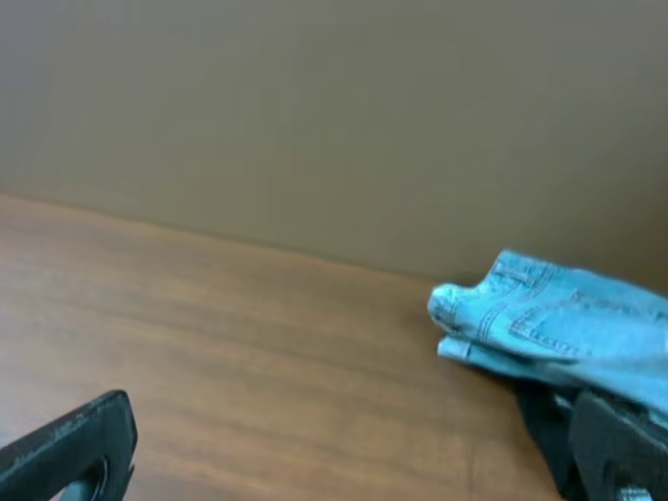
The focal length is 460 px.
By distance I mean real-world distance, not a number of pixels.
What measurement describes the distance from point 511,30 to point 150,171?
498mm

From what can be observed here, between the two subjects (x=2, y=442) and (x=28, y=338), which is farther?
(x=28, y=338)

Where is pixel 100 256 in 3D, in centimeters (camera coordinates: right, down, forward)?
(-29.1, 0.7, 58.6)

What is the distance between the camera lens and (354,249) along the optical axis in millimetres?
639

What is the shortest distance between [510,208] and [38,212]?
66.2 centimetres

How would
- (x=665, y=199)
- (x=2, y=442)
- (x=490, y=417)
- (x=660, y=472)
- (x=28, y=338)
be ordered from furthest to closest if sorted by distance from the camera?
(x=665, y=199), (x=28, y=338), (x=490, y=417), (x=2, y=442), (x=660, y=472)

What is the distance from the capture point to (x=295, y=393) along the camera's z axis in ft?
1.312

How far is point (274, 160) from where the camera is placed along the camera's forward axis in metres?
0.608

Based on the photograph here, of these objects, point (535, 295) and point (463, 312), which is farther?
point (535, 295)

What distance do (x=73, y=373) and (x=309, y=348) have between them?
205 mm

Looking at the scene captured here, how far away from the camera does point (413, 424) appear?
15.01 inches

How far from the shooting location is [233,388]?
15.72 inches

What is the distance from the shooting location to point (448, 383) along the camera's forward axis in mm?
435

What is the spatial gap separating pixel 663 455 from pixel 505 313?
37.8 cm

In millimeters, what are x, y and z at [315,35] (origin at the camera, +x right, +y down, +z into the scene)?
(-21, -250, 530)

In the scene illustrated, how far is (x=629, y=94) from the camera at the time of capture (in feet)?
1.589

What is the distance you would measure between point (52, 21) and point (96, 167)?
0.615 feet

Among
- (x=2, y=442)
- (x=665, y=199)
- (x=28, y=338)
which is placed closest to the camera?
(x=2, y=442)

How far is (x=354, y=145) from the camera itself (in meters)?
0.576

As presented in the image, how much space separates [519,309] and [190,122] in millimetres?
467

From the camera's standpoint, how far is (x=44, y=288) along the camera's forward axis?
1.660ft

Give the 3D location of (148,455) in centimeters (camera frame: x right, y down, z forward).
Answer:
(-13.0, 14.4, 32.7)

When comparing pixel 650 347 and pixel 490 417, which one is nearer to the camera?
pixel 650 347
